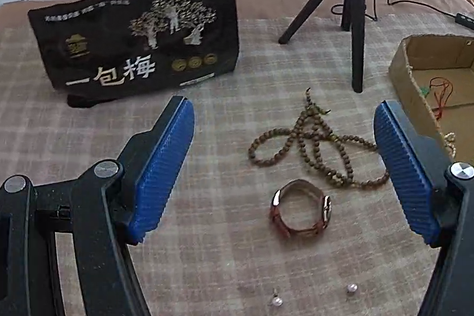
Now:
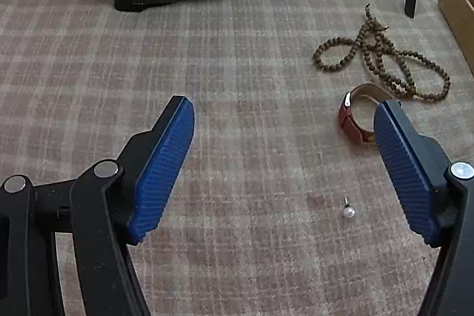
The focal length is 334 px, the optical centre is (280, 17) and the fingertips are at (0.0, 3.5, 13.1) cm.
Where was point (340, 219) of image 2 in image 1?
[269, 306]
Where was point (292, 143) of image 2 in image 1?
[225, 239]
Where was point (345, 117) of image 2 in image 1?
[274, 215]
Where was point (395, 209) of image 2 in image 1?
[324, 298]
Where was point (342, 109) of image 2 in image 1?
[272, 207]
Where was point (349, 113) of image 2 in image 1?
[277, 212]
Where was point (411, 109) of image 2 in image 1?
[347, 198]
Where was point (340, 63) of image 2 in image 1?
[274, 157]
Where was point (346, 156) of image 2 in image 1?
[276, 250]
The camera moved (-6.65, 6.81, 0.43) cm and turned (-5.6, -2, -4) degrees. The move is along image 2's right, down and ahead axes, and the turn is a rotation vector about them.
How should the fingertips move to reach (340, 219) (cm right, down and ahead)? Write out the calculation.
In image 1: (269, 306)
Lens distortion: too large to triangulate
Estimated depth ~ 22.9 cm
Right of the camera ~ 4.8 cm
Down from the camera ~ 16.2 cm
Offset = (right, down, depth) - fingertips = (4.8, 16.2, 22.9) - (0.0, 3.5, 13.1) = (4.8, 12.7, 9.8) cm
Would the fingertips close on that exact spot? no
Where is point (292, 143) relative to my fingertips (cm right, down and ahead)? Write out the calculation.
In image 1: (225, 239)
Lens distortion: too large to triangulate
Estimated depth ~ 27.7 cm
Right of the camera ~ 1.0 cm
Down from the camera ~ 11.0 cm
Offset = (right, down, depth) - fingertips = (1.0, 11.0, 27.7) - (0.0, 3.5, 13.1) = (1.0, 7.5, 14.6) cm
Would the fingertips close on that exact spot? no
